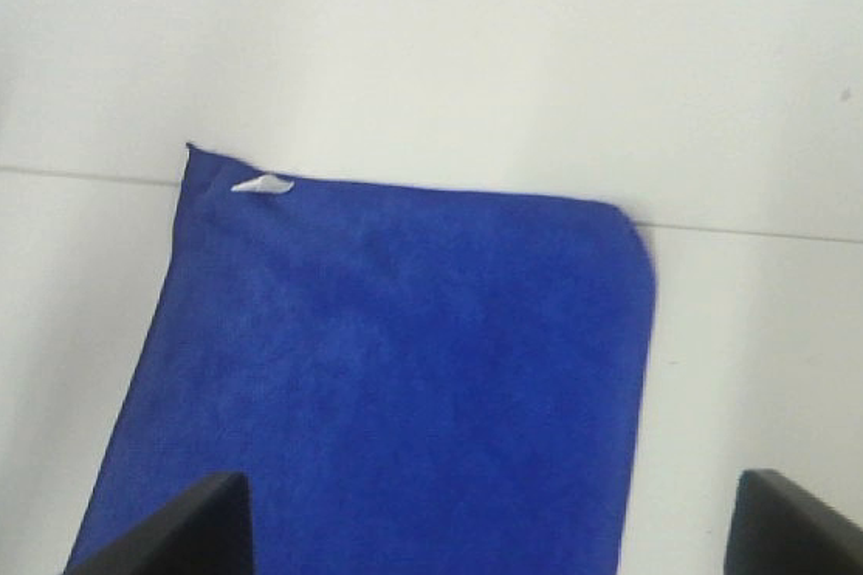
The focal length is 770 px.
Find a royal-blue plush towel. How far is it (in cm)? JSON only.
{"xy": [414, 361], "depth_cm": 48.4}
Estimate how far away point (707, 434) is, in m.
0.44
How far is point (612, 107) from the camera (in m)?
0.50
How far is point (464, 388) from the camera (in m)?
0.47
